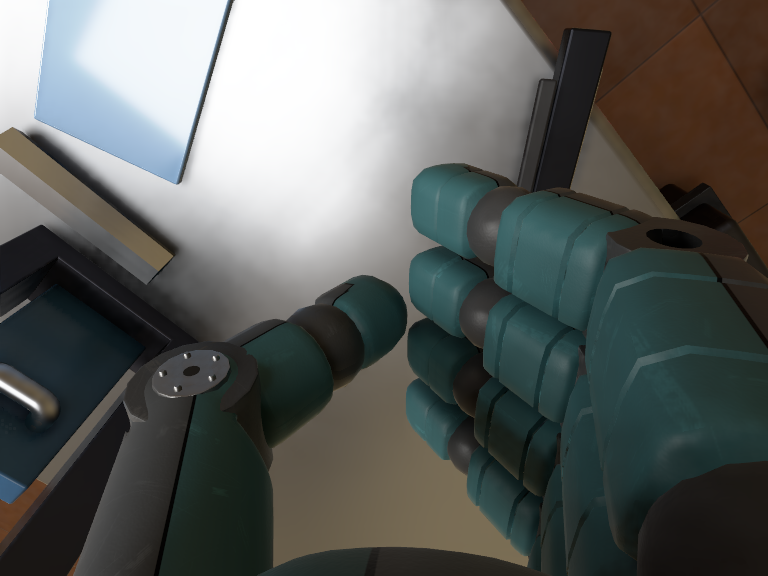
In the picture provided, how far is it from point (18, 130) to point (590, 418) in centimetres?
42.8

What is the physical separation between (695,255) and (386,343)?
0.095m

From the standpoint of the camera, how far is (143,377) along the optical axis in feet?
0.384

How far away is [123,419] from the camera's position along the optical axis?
342 mm

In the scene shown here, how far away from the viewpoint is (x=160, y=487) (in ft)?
0.287

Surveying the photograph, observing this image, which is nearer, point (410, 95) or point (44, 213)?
point (410, 95)

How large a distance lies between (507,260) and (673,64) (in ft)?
3.575

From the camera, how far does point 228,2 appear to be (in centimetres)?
30.4

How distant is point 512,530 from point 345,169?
0.278 m

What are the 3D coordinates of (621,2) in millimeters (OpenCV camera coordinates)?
(454, -546, 902)

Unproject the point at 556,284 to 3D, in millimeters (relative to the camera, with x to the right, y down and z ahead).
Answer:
(38, -1, 105)

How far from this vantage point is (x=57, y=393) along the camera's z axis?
344 mm

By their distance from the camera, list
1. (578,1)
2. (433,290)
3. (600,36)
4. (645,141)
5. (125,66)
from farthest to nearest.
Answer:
1. (645,141)
2. (578,1)
3. (125,66)
4. (600,36)
5. (433,290)

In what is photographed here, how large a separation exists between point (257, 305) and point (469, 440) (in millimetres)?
297

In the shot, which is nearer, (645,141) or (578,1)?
(578,1)

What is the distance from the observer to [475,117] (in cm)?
33.6

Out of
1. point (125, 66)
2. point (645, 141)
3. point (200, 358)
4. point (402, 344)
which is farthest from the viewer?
point (645, 141)

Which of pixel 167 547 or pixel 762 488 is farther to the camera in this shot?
pixel 167 547

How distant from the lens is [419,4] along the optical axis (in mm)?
305

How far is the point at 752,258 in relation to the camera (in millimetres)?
870

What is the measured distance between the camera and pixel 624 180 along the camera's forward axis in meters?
0.351

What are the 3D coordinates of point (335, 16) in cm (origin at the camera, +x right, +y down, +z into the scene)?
(-3.2, -17.9, 31.1)

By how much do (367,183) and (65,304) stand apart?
0.889 ft
